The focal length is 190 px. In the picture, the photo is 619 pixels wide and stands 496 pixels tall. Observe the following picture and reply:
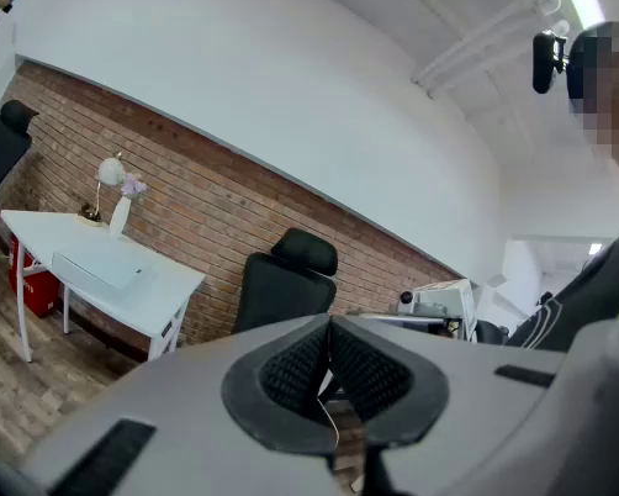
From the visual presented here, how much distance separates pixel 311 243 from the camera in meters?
0.942

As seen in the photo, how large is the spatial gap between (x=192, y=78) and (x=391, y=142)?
129.3 centimetres

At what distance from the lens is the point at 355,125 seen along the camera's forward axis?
3.223ft

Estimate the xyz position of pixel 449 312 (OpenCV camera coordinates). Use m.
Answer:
(0.159, 0.080, 0.179)

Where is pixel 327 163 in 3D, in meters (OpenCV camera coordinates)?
(0.095, -0.473, 0.968)

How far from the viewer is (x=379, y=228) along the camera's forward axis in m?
1.199

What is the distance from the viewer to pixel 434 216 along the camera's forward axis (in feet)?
4.133

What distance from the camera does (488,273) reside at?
165.9 cm

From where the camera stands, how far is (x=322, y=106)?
90.9cm

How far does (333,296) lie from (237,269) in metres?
0.567

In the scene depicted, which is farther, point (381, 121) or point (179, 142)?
point (381, 121)

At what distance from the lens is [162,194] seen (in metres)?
0.864

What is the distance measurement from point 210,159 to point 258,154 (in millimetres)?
304

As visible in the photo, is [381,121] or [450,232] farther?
[450,232]

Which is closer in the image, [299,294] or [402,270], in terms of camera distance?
[299,294]

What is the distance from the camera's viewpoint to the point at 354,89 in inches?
37.17

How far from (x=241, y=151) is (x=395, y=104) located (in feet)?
3.801
